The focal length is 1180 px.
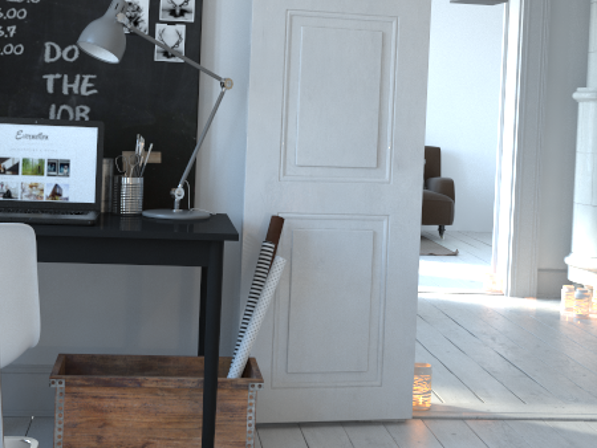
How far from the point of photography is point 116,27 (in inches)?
145

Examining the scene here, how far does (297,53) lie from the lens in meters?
4.12

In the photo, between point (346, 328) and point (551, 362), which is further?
point (551, 362)

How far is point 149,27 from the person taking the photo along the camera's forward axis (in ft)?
13.6

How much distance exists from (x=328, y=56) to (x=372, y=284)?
2.76 ft

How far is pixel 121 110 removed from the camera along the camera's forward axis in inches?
164

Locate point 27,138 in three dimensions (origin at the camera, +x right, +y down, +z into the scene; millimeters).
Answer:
(-882, -278, 3807)

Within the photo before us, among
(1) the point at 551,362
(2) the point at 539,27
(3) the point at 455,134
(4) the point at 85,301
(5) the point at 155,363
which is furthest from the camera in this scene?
(3) the point at 455,134

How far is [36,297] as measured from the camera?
10.2 feet

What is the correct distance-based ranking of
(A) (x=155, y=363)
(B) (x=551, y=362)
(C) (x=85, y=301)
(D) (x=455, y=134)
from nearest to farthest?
(A) (x=155, y=363) < (C) (x=85, y=301) < (B) (x=551, y=362) < (D) (x=455, y=134)

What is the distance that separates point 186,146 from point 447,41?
7.61 metres

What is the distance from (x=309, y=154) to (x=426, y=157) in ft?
23.6

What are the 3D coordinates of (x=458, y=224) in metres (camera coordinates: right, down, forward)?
(1.57, 0.00, 11.61)

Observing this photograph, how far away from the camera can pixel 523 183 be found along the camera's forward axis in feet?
24.6

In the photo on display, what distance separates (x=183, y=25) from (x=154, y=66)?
0.59 ft

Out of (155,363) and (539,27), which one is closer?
(155,363)

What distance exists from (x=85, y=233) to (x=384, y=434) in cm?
140

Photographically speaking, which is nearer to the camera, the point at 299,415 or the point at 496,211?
the point at 299,415

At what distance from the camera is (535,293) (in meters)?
7.57

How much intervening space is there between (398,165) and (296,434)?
3.35 feet

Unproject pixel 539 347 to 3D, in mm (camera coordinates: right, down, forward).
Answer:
(1201, 615, 5939)

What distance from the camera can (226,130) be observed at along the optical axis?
4.26 m

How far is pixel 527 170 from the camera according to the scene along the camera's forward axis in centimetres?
749
